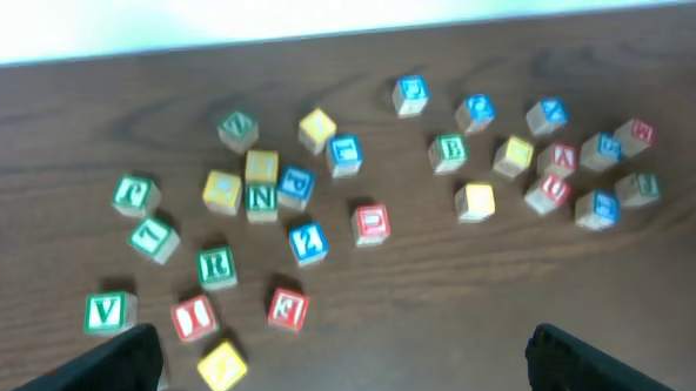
How much left-right adjustment before the fingers are lined up with the yellow block at 222,368? Give it in inches. Format: JSON Positive means left.

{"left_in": 3.8}

Would the gripper still be short of the yellow block at 222,368 after advancing 10 in in the direction it points? Format: JSON

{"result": false}

Looking at the wrist feed, should the fingers be moved up or down to point at the yellow block at 222,368? Format: JSON

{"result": "down"}

